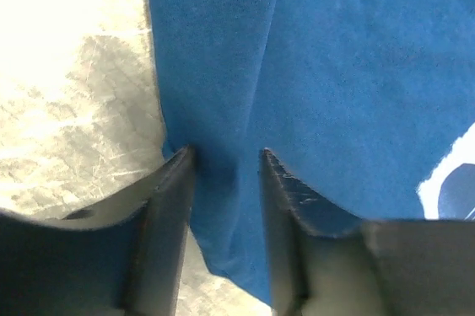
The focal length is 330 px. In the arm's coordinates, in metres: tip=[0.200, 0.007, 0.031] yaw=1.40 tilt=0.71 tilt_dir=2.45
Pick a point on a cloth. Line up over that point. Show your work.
Cloth: at (335, 40)
Spot straight below the gripper: (218, 146)
Gap right in the image ≈ 0.068 m
Gap up in the image ≈ 0.049 m
Image right, in the arm's axes = (cos(yaw), sin(yaw)) = (cos(1.40), sin(1.40)) = (0.170, 0.985)
Image up, in the arm's axes = (-sin(yaw), cos(yaw)) = (-0.985, 0.170)
Move = gap right × image right + gap up × image up = 0.068 × (0.170, 0.985) + 0.049 × (-0.985, 0.170) = (-0.037, 0.075) m
Goal = tip + move = (0.200, 0.007) + (-0.037, 0.075) = (0.163, 0.082) m
Distance to move = √((-0.037)² + 0.075²) = 0.084 m
Already lined up (within 0.02 m)? 0.084 ≥ 0.02, so no
